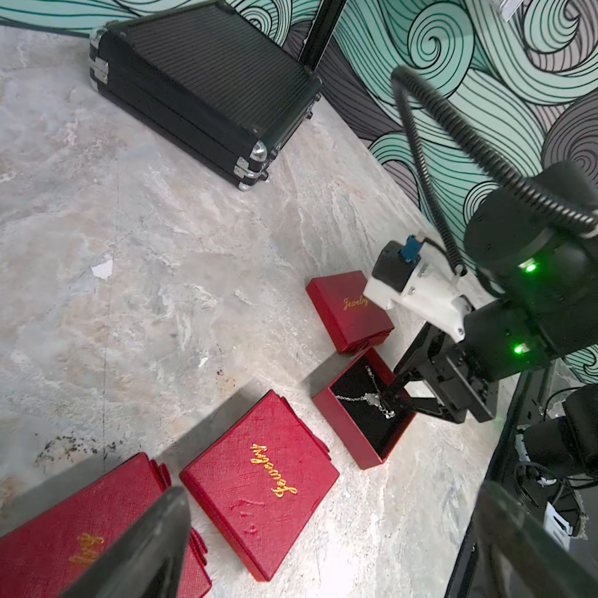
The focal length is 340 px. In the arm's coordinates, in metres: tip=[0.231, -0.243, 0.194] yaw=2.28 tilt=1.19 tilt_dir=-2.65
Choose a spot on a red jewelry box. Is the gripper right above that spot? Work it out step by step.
Red jewelry box: pixel (263, 476)
Where the gripper would land: (195, 548)
Offset right in the image ≈ 0.030 m
Offset up in the image ≈ 0.038 m
Image right, in the arm's axes = (cos(yaw), sin(yaw)) = (cos(2.28), sin(2.28)) = (-0.651, 0.759)
Image up, in the arm's axes = (-sin(yaw), cos(yaw)) = (-0.759, -0.651)
Move = offset right × image right + offset up × image up = 0.030 × (-0.651, 0.759) + 0.038 × (-0.759, -0.651) = (-0.048, -0.002) m
New position = tip + move = (0.231, -0.243) + (-0.048, -0.002) = (0.183, -0.245) m
Length of the move = √((-0.048)² + (-0.002)²) = 0.048 m
Lined up (within 0.02 m)? 0.048 ≥ 0.02, so no
